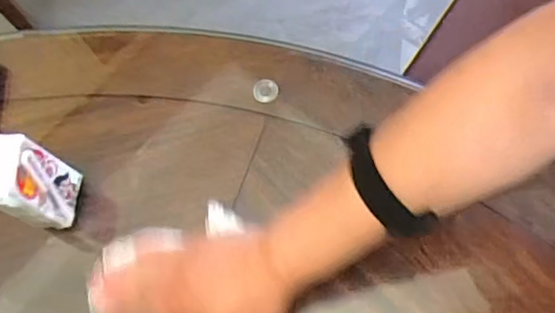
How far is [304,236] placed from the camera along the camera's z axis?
397 millimetres

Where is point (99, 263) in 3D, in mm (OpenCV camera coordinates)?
(-147, 88, 506)

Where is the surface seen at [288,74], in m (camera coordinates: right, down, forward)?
(0.011, -0.079, 0.565)

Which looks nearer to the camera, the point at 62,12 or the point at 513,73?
the point at 513,73

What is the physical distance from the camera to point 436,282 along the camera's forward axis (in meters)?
0.468

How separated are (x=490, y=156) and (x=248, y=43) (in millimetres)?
317

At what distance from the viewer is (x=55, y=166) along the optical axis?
1.663 feet

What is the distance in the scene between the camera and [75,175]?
0.531m

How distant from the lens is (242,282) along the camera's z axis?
1.404 ft

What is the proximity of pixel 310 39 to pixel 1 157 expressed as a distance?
106.3cm

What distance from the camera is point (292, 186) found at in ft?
1.691

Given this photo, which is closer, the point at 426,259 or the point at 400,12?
the point at 426,259

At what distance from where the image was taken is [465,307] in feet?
1.504

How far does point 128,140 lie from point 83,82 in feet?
0.277

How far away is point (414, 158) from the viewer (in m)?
0.352

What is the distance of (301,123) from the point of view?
0.542 m

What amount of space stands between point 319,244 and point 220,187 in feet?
0.521

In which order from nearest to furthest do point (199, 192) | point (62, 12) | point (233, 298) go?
point (233, 298) < point (199, 192) < point (62, 12)

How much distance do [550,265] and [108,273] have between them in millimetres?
360

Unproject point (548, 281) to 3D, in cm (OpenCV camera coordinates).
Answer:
(21.7, 10.0, 45.4)

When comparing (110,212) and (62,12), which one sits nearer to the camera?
(110,212)

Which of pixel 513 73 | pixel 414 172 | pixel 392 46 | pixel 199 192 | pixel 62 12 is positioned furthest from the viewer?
pixel 62 12

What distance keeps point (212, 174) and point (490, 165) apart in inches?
10.61
